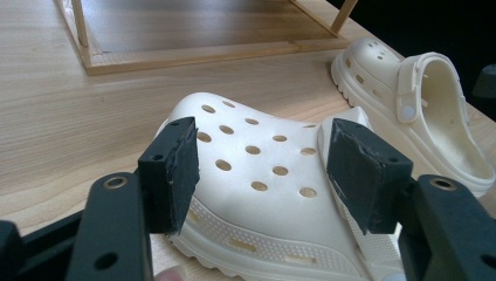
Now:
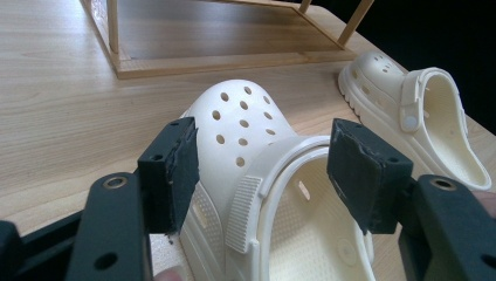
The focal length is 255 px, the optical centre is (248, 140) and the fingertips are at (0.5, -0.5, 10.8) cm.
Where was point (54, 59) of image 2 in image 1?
[14, 55]
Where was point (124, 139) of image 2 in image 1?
[91, 142]
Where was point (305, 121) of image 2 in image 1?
[296, 114]
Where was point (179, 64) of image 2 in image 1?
[157, 58]
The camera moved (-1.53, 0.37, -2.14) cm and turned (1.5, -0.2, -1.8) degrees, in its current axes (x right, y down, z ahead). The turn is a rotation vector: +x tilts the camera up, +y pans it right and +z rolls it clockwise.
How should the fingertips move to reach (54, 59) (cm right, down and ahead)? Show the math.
In image 1: (14, 55)
Lens distortion: small
With the camera's turn undone = (14, 55) rotated by (-1.5, 0.2, 1.8) degrees = (20, 55)
Parallax in x = 20 - 54 = -34 px
Pixels from centre = 20 - 248 = -228 px
Depth = (focal length * move right - pixels from centre * move ahead) / parallax = (255 * (-1.53) - (-228) * (-2.14)) / (-34) = (-390.15 - 487.92) / (-34) = -878.07 / (-34) = 25.8 cm
Right of the camera: about -19.9 cm
Down from the camera: about -8.4 cm
Offset = (right, down, depth) - fingertips = (-19.9, -8.4, 25.8) - (0.5, -0.5, 10.8) = (-20.4, -7.9, 15.0) cm
Would closing now pinch that exact spot? no
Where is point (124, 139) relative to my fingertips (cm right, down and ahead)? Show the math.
In image 1: (91, 142)
Lens distortion: small
With the camera's turn undone = (91, 142) rotated by (-1.5, 0.2, 1.8) degrees = (92, 144)
Parallax in x = 92 - 124 = -32 px
Pixels from centre = 92 - 248 = -156 px
Depth = (focal length * move right - pixels from centre * move ahead) / parallax = (255 * (-1.53) - (-156) * (-2.14)) / (-32) = (-390.15 - 333.84) / (-32) = -723.99 / (-32) = 22.6 cm
Right of the camera = (x - centre x) * depth / focal length = (124 - 248) * 22.6 / 255 = -11.0 cm
Down from the camera = (y - centre y) * depth / focal length = (139 - 140) * 22.6 / 255 = -0.1 cm
Offset = (right, down, depth) - fingertips = (-11.0, -0.1, 22.6) - (0.5, -0.5, 10.8) = (-11.5, 0.4, 11.8) cm
Would closing now pinch that exact spot? no
